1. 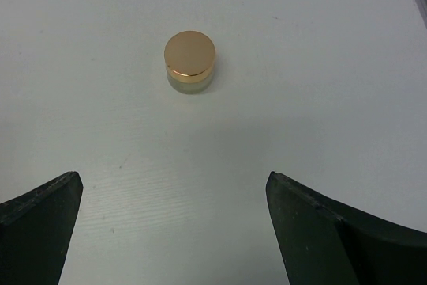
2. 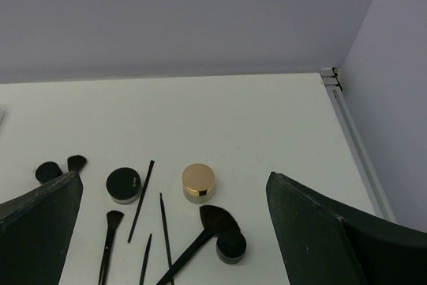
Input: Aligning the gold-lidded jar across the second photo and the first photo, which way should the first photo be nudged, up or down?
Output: down
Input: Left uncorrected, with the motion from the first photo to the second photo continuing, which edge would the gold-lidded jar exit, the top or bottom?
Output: bottom
